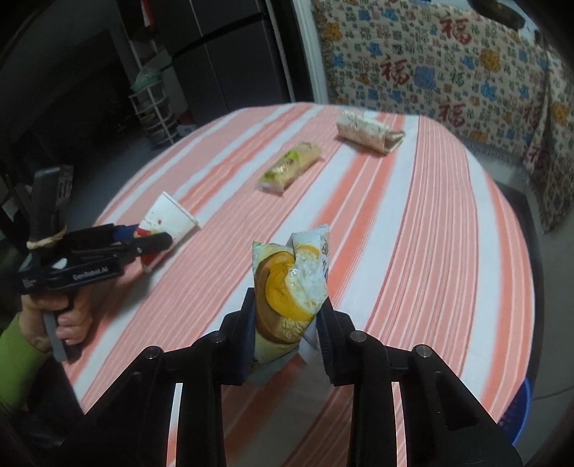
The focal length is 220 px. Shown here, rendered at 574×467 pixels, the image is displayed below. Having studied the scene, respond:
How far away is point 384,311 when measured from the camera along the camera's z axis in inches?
5.09

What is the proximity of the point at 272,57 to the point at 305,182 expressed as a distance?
811mm

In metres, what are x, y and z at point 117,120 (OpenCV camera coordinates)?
(-2.127, -1.472, 1.865)

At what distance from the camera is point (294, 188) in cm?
22.6

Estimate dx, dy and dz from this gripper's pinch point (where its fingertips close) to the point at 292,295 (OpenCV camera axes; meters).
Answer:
(0.002, -0.009, -0.030)

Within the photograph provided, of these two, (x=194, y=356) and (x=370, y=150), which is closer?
(x=194, y=356)

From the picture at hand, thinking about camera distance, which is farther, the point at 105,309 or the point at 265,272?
the point at 105,309

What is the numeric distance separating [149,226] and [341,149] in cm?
24.1

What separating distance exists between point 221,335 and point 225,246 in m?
0.128

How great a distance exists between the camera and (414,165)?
8.31 inches

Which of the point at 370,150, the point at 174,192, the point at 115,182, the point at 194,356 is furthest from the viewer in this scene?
the point at 115,182

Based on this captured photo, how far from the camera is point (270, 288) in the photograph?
102 millimetres

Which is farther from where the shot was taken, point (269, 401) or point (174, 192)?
point (174, 192)

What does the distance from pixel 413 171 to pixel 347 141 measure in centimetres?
10.2

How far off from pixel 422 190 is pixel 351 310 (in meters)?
0.142

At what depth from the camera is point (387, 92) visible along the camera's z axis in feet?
2.042

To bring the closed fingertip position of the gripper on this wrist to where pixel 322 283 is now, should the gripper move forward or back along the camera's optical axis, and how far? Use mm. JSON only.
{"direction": "back", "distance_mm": 22}

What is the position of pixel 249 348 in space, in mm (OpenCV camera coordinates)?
(-15, 46, 81)

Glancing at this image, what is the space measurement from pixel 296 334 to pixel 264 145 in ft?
0.902

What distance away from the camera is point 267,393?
112mm

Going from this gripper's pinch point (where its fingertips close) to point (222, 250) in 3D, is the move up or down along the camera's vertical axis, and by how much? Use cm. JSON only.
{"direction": "up", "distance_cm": 2.4}

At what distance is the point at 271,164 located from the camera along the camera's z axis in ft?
0.871

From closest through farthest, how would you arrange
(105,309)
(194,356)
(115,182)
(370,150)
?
1. (194,356)
2. (105,309)
3. (370,150)
4. (115,182)

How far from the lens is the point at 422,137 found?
241 millimetres

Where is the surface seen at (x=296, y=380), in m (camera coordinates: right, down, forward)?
(0.007, 0.090, 0.115)

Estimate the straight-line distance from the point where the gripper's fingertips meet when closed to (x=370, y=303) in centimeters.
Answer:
5.8

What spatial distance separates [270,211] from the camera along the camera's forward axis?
21.3 cm
